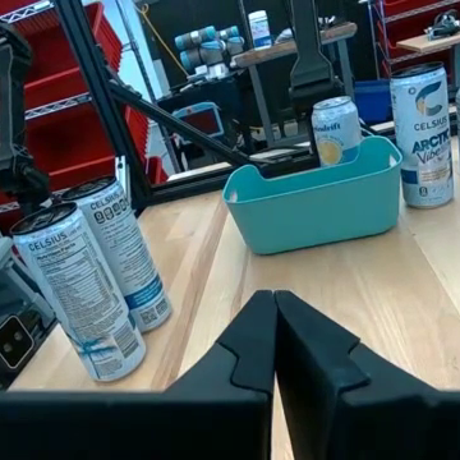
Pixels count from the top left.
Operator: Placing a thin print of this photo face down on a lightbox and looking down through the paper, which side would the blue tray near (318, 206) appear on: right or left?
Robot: left
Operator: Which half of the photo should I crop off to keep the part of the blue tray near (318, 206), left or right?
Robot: left
